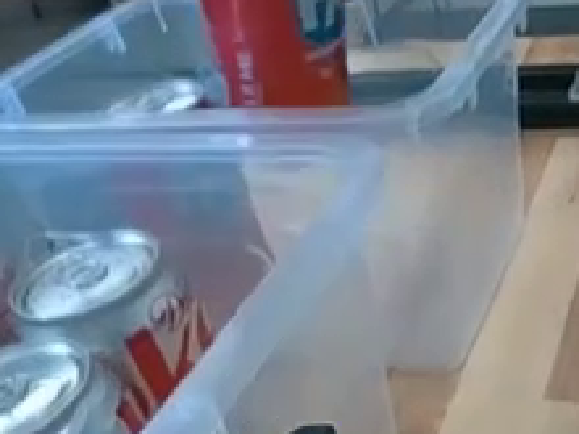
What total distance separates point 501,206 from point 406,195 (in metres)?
0.134

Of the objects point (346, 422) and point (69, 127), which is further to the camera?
point (69, 127)

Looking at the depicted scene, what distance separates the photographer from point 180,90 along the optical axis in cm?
46.9

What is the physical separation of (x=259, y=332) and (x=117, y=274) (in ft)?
0.357

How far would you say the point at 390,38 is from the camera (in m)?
0.482

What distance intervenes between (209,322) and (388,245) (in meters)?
0.077

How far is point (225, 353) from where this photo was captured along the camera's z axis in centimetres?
22.4

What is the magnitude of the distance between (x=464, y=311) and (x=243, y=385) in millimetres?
224

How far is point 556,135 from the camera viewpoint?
597 mm

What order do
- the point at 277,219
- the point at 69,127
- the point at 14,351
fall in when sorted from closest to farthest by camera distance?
the point at 14,351, the point at 277,219, the point at 69,127

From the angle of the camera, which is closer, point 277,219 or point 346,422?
point 346,422

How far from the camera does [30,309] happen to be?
32.3 centimetres

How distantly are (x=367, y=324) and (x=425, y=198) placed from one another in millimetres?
68

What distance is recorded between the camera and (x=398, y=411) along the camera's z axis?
0.401 m

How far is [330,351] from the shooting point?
0.290 metres

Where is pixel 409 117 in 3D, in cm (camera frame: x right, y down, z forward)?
(4.5, -3.7, 31.9)

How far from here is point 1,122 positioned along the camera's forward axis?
0.414 metres

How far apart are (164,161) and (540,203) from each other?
26.4cm

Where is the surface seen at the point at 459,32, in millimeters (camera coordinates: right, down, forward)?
(91, -98, 459)

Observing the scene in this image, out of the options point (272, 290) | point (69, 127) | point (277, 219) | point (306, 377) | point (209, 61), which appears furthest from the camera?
point (209, 61)

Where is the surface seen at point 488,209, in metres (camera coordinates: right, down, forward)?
(0.102, -0.005, 0.435)

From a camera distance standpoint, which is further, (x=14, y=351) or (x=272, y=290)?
(x=14, y=351)

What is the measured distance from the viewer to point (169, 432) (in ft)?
0.677
